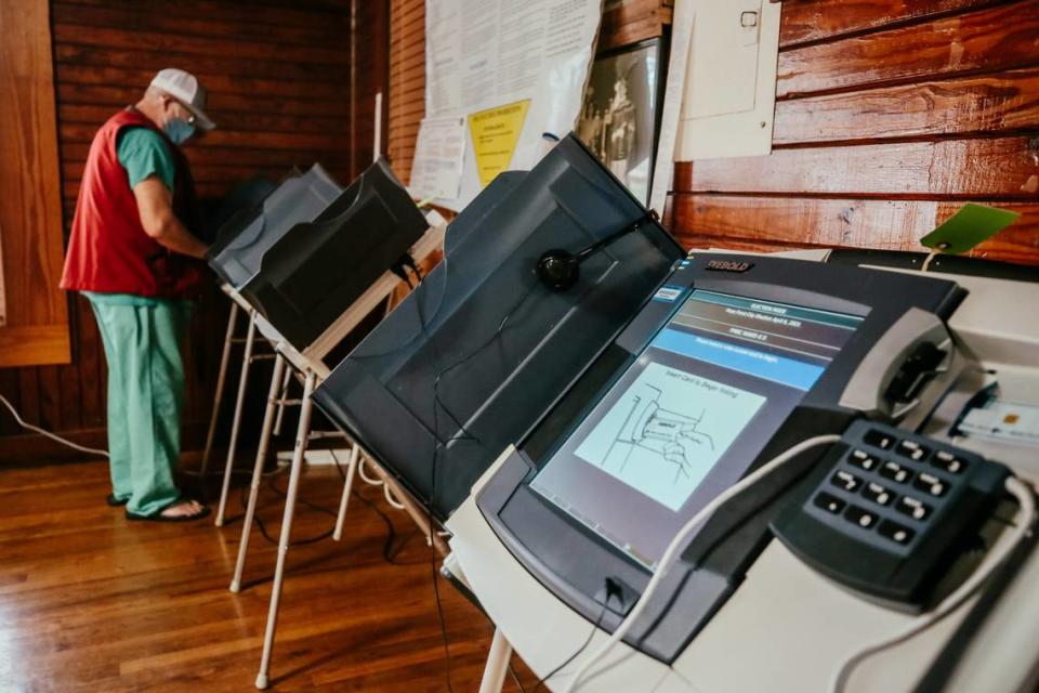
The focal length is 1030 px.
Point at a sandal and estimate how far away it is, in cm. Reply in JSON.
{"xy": [169, 518], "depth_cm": 342.8}
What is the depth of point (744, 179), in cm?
202.4
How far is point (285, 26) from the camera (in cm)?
420.4
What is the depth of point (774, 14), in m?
1.946
